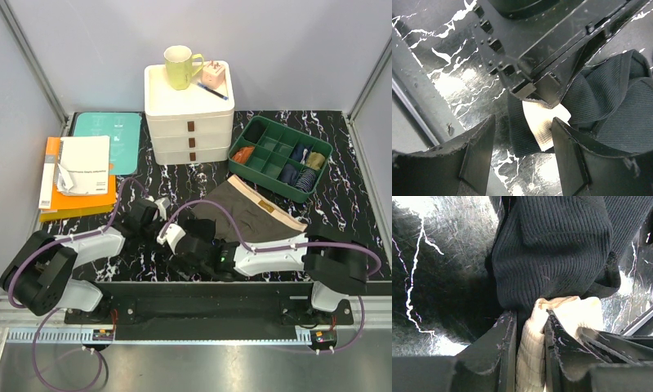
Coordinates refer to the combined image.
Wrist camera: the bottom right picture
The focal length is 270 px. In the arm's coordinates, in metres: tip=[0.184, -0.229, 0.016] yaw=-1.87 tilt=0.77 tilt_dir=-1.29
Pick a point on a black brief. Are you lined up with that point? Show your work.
Black brief: pixel (555, 215)
Where the gripper would land if it went straight down: (520, 305)
Offset right in the image ≈ 0.003 m
Offset up in the image ≈ 0.057 m
Image right, in the arm's axes = (cos(yaw), sin(yaw)) = (cos(-1.87), sin(-1.87)) = (-0.295, -0.956)
Image up, in the arm's axes = (-sin(yaw), cos(yaw)) = (0.956, -0.295)
Move = offset right * image right + offset up * image up = 0.003 * (-0.295, -0.956) + 0.057 * (0.956, -0.295) = (0.054, -0.020) m
Goal = tip + move = (0.184, -0.229) + (0.054, -0.020) = (0.238, -0.249) m
Length of the move = sqrt(0.054^2 + (-0.020)^2) = 0.058 m
Lined up (within 0.02 m)? 0.058 >= 0.02, so no
